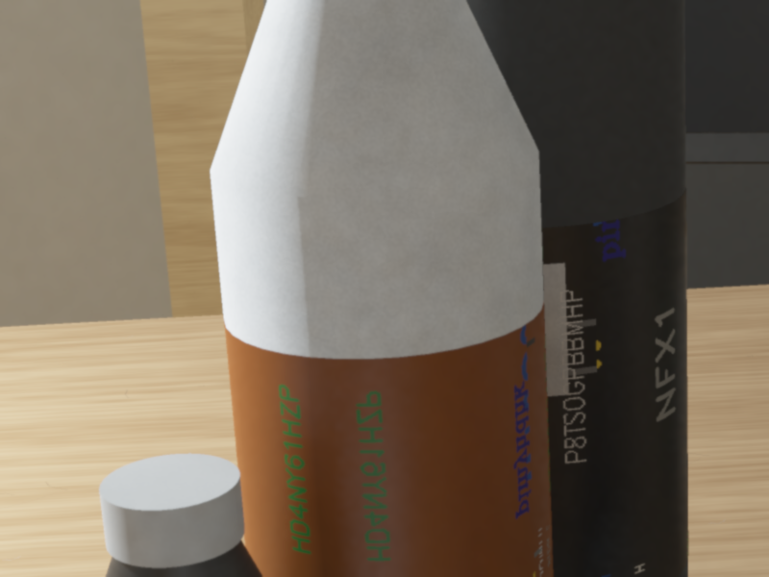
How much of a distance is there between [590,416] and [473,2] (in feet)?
0.386

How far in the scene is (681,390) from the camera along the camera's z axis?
1.511 feet

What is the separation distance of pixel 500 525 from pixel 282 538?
0.165 ft

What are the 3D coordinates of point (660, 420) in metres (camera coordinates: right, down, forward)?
(0.078, 0.037, 0.451)

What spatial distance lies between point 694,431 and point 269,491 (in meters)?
0.359

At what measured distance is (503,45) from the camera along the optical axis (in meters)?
0.409

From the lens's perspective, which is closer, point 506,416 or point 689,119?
point 506,416

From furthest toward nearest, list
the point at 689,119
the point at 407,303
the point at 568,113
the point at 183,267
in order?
1. the point at 183,267
2. the point at 689,119
3. the point at 568,113
4. the point at 407,303

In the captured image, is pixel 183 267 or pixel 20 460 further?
pixel 183 267

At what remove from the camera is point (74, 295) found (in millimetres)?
3065

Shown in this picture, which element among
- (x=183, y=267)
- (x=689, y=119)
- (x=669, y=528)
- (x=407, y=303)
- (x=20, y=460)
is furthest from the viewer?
(x=183, y=267)

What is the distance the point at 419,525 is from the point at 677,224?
13.6 centimetres

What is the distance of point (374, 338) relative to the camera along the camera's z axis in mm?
342

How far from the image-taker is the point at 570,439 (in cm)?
43.9

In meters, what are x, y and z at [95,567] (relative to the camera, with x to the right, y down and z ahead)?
(-0.108, 0.104, 0.594)

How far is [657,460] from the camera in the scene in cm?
45.3

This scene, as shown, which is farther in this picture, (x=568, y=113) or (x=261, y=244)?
(x=568, y=113)

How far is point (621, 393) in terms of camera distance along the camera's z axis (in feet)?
1.442

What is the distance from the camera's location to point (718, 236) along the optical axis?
164.8 centimetres

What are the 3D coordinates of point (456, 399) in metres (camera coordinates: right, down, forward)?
(0.016, 0.024, 0.349)

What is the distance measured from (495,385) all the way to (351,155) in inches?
2.44

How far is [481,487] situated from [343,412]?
0.037 metres

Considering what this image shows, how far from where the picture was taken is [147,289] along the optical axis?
317.7 centimetres
